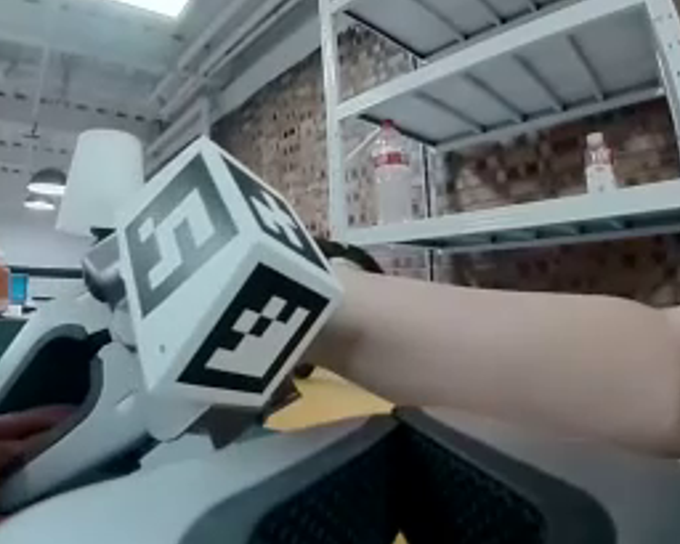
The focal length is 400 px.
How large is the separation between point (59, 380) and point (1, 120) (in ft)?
15.549

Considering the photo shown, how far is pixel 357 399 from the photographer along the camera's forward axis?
45.1 centimetres

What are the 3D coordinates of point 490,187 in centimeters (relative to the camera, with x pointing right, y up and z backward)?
(55.9, 30.1, -146.5)

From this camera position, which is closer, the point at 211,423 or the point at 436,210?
the point at 211,423

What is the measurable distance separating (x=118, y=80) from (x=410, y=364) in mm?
4249

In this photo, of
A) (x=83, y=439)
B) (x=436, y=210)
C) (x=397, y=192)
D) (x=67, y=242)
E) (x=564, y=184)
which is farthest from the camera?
(x=67, y=242)

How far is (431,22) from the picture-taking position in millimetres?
1302

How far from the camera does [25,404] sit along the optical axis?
0.168m

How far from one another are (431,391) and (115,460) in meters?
0.162

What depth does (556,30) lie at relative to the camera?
760 millimetres

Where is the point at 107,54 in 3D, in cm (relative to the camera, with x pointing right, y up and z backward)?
(-182.8, 176.5, -257.7)

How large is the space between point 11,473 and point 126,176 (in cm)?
55.8

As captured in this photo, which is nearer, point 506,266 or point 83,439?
point 83,439

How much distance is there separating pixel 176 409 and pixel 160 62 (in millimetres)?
3630

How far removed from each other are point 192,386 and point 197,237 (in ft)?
0.172

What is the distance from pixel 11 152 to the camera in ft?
11.292

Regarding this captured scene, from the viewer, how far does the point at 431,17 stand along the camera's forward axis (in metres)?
1.271

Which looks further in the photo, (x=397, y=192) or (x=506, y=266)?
(x=506, y=266)

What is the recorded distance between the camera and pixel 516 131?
4.380ft

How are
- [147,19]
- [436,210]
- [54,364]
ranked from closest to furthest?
[54,364]
[436,210]
[147,19]

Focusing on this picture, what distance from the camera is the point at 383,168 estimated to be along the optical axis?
43.20 inches

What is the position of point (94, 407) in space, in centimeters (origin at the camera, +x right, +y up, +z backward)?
(-10.4, -6.3, -15.1)

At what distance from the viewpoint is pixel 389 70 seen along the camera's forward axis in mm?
1872
